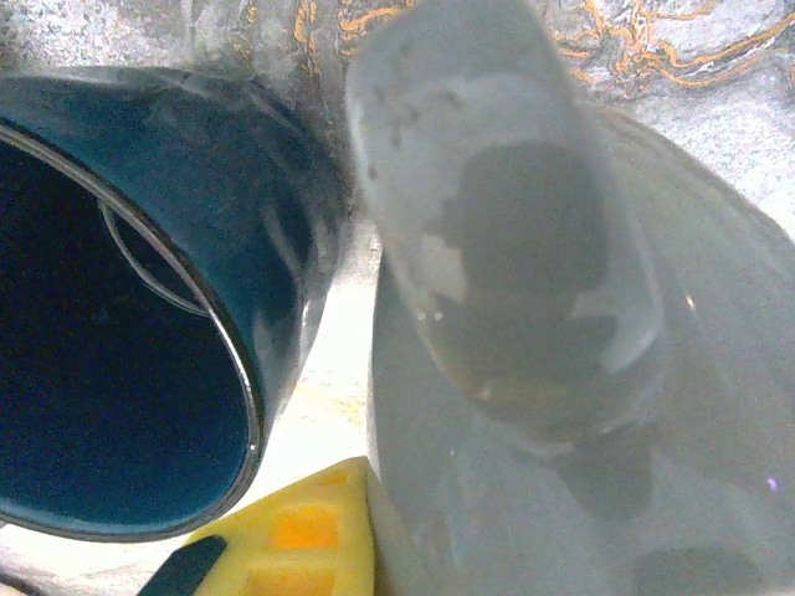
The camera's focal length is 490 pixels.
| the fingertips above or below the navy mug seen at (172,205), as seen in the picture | Below. |
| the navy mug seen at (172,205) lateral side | Left. |
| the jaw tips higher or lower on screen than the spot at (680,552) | Higher. |
